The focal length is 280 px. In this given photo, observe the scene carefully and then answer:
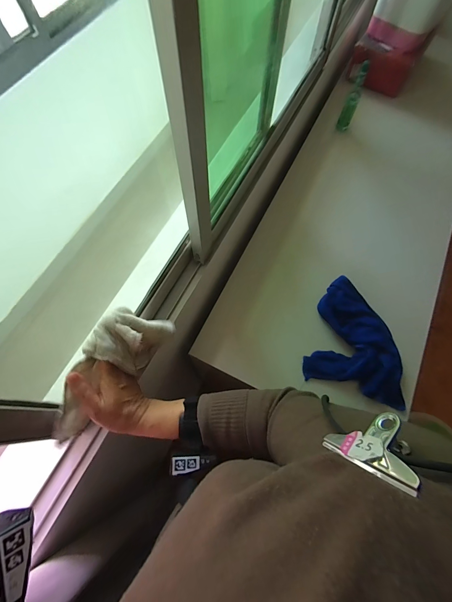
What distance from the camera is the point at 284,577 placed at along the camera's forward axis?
0.165m

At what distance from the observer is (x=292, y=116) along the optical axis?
78.8cm

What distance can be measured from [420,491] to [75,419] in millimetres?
381

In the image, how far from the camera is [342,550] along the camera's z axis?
154 millimetres

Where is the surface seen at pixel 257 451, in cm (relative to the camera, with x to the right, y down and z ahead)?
(4.2, 19.8, 37.3)

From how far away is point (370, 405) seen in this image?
61.5 cm

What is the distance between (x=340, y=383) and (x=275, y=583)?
0.524 meters

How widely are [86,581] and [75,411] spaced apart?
0.971 feet

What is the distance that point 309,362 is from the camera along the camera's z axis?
2.109 feet

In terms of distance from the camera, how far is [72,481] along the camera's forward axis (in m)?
0.461

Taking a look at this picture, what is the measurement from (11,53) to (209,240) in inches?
45.59

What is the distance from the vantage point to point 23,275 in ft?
4.675

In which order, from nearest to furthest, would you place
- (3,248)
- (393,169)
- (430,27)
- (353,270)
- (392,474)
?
(392,474), (353,270), (393,169), (430,27), (3,248)

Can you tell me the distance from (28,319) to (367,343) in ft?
5.205

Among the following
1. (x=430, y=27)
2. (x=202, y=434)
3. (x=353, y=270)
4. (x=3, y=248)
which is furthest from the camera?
(x=3, y=248)

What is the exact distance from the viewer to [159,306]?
561 mm

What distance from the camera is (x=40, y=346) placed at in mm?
1535

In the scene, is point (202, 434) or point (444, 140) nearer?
point (202, 434)

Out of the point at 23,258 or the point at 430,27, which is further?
the point at 23,258

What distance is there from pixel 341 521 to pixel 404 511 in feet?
0.116

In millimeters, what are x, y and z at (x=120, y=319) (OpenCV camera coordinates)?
(-153, 27, 408)

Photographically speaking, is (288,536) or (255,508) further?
(255,508)

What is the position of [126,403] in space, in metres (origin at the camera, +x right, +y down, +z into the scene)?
(-0.139, 0.142, 0.394)
